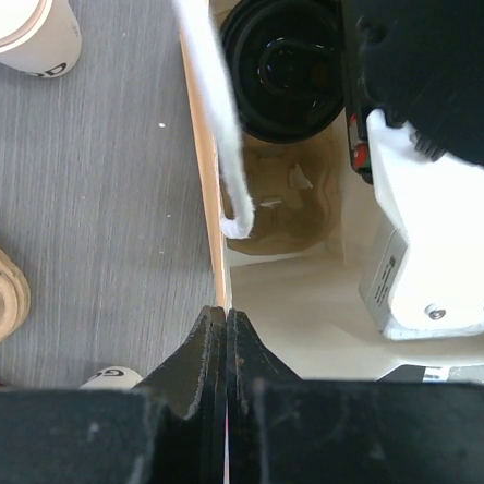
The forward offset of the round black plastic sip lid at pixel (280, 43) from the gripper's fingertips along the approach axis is 16.9cm.
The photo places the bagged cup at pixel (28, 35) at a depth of 26.2cm.
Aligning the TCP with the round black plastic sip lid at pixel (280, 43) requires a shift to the right.
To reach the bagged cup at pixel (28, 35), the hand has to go left.
